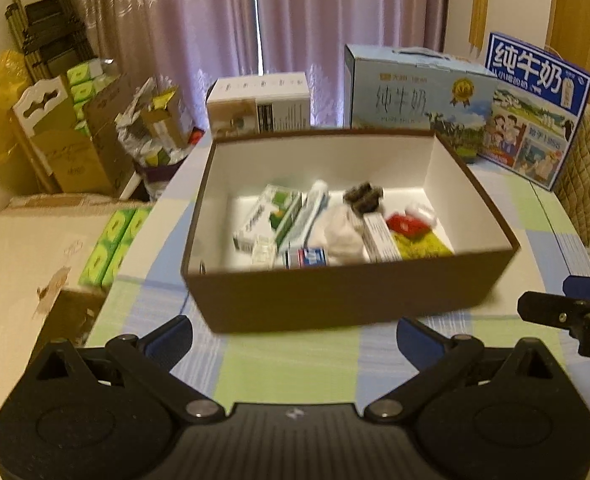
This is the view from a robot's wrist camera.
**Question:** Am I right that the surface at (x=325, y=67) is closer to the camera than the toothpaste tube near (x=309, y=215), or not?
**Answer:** no

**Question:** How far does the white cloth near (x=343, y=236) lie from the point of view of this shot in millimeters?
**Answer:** 383

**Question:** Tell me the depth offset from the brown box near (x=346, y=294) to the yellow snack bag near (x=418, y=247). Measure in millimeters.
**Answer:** 124

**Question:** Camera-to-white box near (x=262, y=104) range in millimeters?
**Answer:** 499

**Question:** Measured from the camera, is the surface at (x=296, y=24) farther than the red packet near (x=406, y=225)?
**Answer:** yes

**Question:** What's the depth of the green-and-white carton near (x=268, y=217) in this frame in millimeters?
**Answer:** 431

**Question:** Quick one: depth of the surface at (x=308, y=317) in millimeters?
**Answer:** 324

